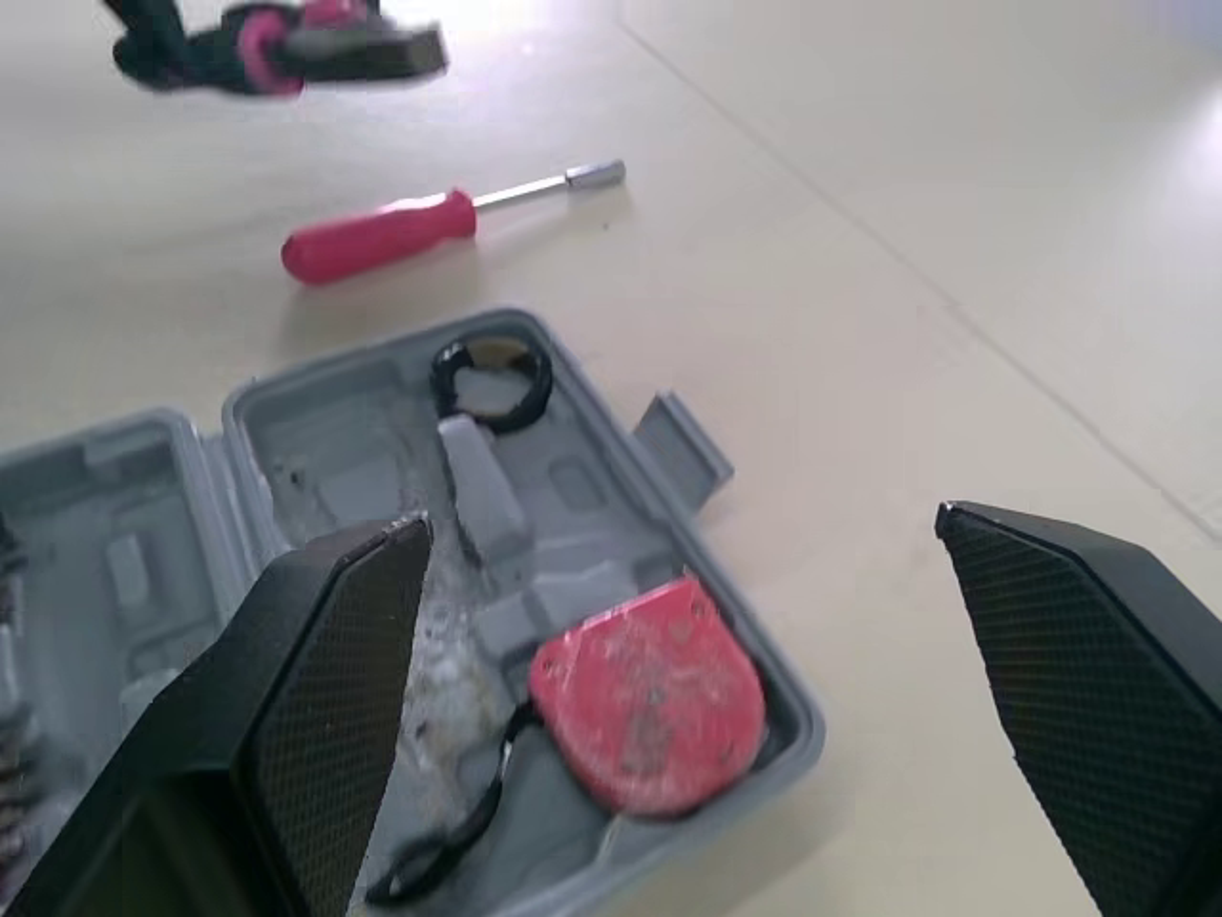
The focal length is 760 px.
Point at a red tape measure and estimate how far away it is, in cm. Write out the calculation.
Position in the image: (646, 700)
Endpoints: (603, 614), (708, 798)
Size in pixels = sqrt((708 - 603)^2 + (798 - 614)^2) = 212 px
Actual size: about 5.7 cm
Distance from the camera = focal length * actual size / size in pixels = 760 * 5.7 / 212 = 20.4 cm
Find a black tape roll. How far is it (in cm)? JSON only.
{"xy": [491, 377], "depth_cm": 28.9}
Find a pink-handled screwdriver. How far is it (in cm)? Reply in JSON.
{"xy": [384, 234], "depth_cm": 33.3}
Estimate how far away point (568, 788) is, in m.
0.20
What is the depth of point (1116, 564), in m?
0.07
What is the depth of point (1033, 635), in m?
0.08
